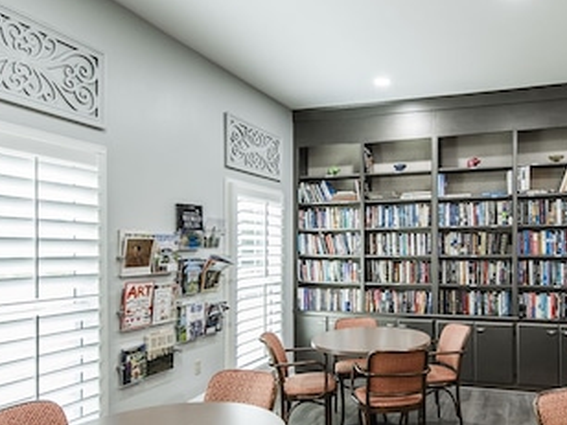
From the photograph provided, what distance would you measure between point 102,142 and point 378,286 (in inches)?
128

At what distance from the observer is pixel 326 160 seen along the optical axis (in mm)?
5883

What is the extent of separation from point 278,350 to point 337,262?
2019 millimetres

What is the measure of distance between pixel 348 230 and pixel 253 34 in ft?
8.02

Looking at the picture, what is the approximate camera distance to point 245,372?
2564mm

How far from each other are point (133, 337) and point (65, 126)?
4.64 ft

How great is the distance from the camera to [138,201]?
3.57 meters

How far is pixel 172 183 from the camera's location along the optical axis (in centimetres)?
385

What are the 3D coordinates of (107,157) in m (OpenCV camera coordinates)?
(-1.07, -0.33, 3.37)

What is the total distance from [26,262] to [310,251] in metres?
3.35

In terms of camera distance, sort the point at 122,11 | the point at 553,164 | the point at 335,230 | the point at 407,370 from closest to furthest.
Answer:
the point at 407,370 < the point at 122,11 < the point at 553,164 < the point at 335,230

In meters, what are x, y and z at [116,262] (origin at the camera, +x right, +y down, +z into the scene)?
(-1.04, 0.35, 3.37)

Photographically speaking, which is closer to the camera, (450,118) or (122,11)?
(122,11)

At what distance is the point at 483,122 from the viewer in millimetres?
4744

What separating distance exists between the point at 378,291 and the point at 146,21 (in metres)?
3.40

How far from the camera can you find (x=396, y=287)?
527cm

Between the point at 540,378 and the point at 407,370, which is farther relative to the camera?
the point at 540,378

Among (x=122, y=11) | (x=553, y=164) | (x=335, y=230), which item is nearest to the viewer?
(x=122, y=11)

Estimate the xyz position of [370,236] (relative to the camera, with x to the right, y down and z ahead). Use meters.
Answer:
(1.08, 0.30, 5.42)

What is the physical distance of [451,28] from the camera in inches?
135

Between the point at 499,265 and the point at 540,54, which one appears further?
the point at 499,265

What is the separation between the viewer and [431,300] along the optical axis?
4852 mm

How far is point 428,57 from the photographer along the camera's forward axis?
3.98 m
